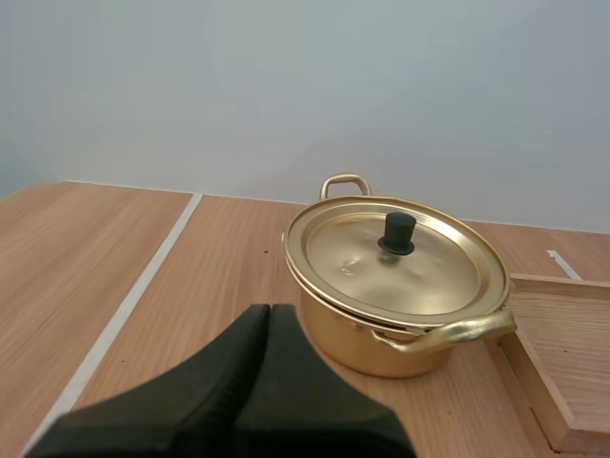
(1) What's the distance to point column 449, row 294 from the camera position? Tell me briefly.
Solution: Looks like 9.9 inches.
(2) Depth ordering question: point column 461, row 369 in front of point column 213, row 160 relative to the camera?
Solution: Yes.
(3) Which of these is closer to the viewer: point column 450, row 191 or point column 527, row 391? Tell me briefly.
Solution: Going with point column 527, row 391.
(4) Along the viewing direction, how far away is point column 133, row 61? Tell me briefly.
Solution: Looks like 16.3 inches.
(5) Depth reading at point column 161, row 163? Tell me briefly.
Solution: It's 18.8 inches away.
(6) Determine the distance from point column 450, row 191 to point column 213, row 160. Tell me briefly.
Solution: Looks like 12.1 inches.
